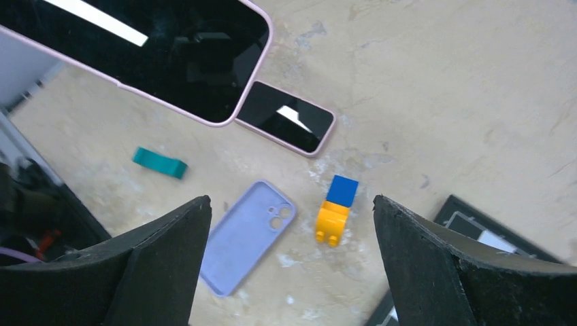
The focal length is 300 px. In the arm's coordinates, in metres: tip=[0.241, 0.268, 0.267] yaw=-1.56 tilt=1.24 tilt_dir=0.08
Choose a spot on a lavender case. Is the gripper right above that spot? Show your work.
Lavender case: pixel (243, 236)
Going straight down, the gripper lands at: (335, 266)
Gap right in the image: about -0.119 m
Gap up in the image: about 0.041 m
Image right, in the arm's axes = (cos(yaw), sin(yaw)) = (cos(-1.56), sin(-1.56)) = (0.011, -1.000)
Image up, in the arm's axes = (-sin(yaw), cos(yaw)) = (1.000, 0.011)
Move = gap right * image right + gap up * image up = -0.119 * (0.011, -1.000) + 0.041 * (1.000, 0.011) = (0.040, 0.119) m
Goal = tip + move = (0.241, 0.268) + (0.040, 0.119) = (0.281, 0.387) m
Distance to move = sqrt(0.040^2 + 0.119^2) = 0.126 m
Lined up (within 0.02 m)? 0.126 >= 0.02, so no
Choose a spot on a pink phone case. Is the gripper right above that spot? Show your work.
Pink phone case: pixel (323, 140)
Going straight down, the gripper lands at: (335, 266)
Gap right in the image: about -0.003 m
Gap up in the image: about 0.165 m
Image right, in the arm's axes = (cos(yaw), sin(yaw)) = (cos(-1.56), sin(-1.56)) = (0.011, -1.000)
Image up, in the arm's axes = (-sin(yaw), cos(yaw)) = (1.000, 0.011)
Move = gap right * image right + gap up * image up = -0.003 * (0.011, -1.000) + 0.165 * (1.000, 0.011) = (0.165, 0.005) m
Goal = tip + move = (0.241, 0.268) + (0.165, 0.005) = (0.406, 0.273) m
Distance to move = sqrt(0.165^2 + 0.005^2) = 0.165 m
Lined up (within 0.02 m)? 0.165 >= 0.02, so no
